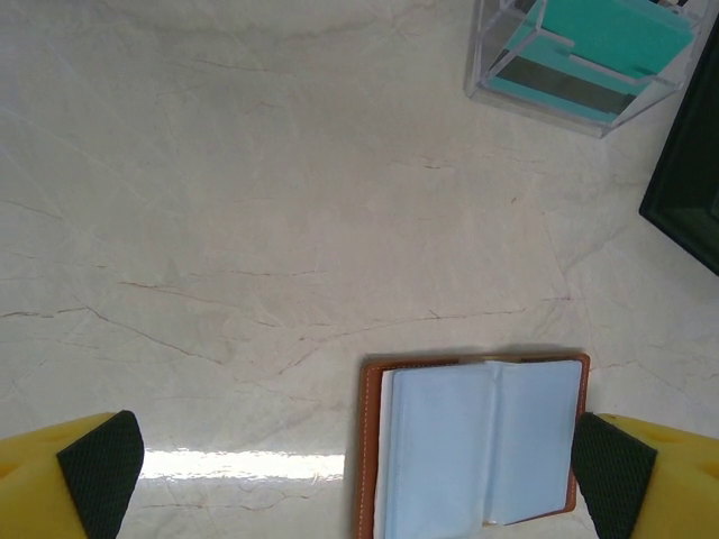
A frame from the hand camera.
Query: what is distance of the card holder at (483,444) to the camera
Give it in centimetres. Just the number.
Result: 24.6
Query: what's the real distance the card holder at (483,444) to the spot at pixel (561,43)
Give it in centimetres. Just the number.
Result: 21.0
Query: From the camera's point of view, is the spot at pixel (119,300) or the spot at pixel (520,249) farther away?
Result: spot at pixel (520,249)
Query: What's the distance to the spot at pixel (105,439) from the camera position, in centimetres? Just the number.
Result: 8.0
